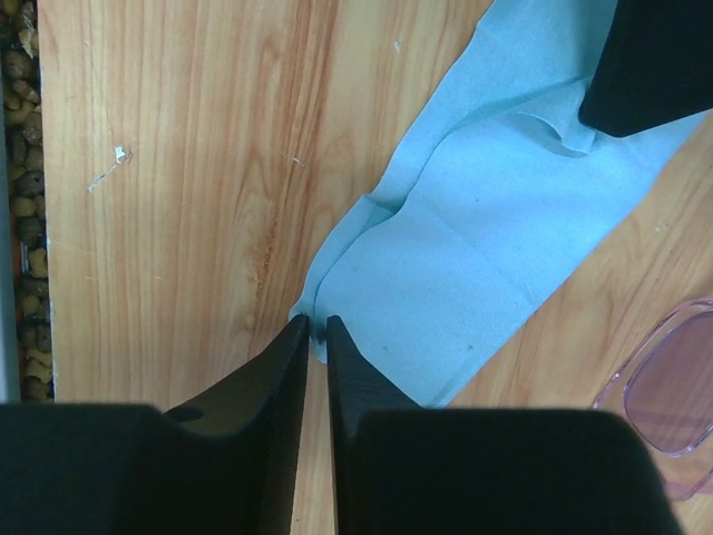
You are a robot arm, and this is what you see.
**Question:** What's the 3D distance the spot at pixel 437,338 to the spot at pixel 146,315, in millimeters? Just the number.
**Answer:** 91

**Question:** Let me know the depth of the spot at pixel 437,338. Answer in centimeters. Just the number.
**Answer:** 16

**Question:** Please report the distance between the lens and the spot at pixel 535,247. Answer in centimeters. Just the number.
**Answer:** 15

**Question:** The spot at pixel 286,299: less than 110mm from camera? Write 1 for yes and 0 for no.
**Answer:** 0

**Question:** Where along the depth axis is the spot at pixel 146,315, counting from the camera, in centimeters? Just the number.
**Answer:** 14

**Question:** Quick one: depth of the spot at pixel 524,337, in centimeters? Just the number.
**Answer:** 17

